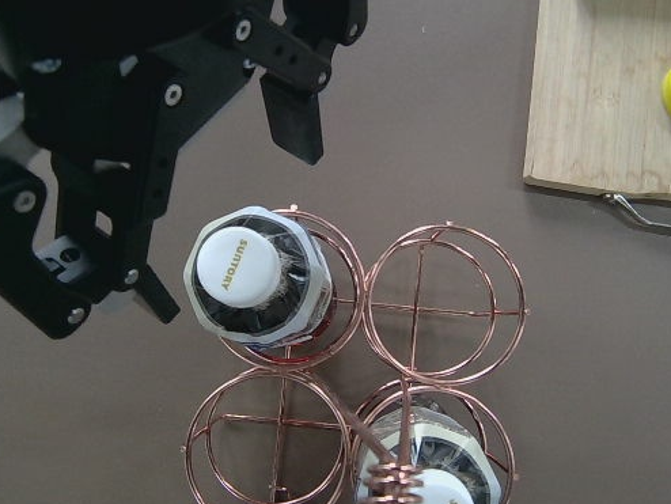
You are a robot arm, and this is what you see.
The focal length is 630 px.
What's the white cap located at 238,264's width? 3.4 cm
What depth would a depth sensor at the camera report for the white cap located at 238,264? 25.3 cm
